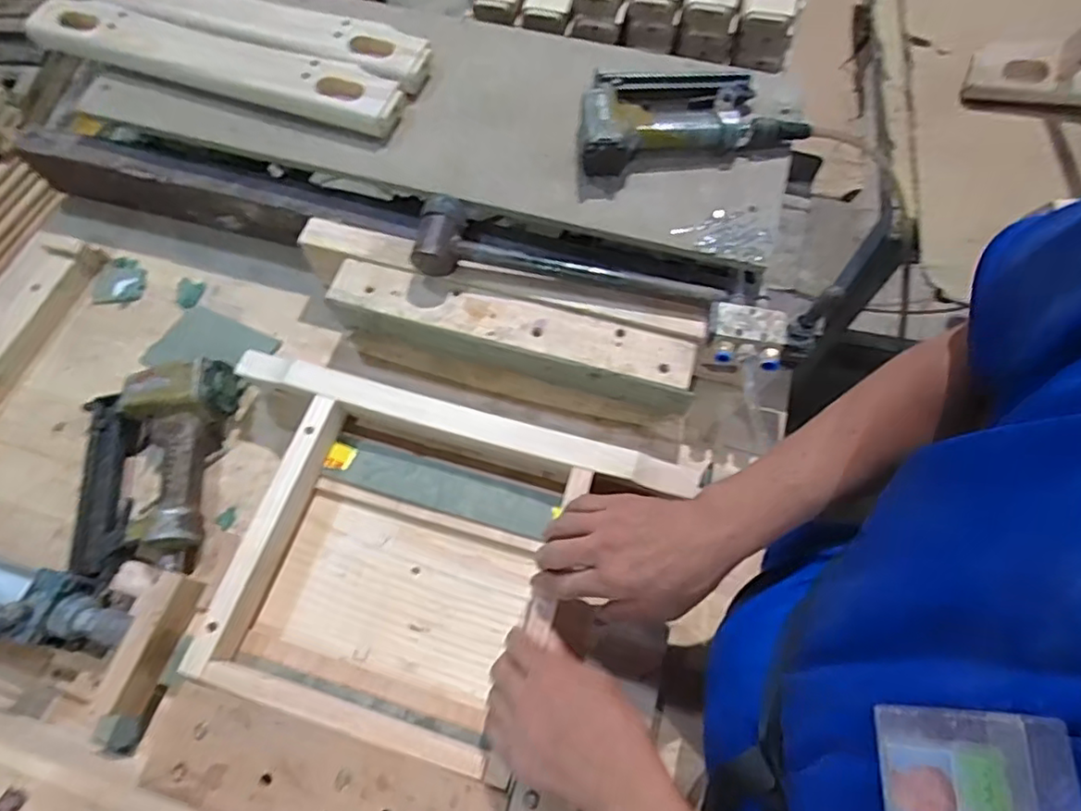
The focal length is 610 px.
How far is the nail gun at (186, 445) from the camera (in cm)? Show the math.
Edge pixels: (165, 363), (103, 585)
True size ≈ 23.5 cm
Size in pixels = √((165 − 103)² + (585 − 363)²) = 230 px
Depth = focal length × true size ÷ size in pixels = 610 × 23.5 ÷ 230 = 62.3 cm
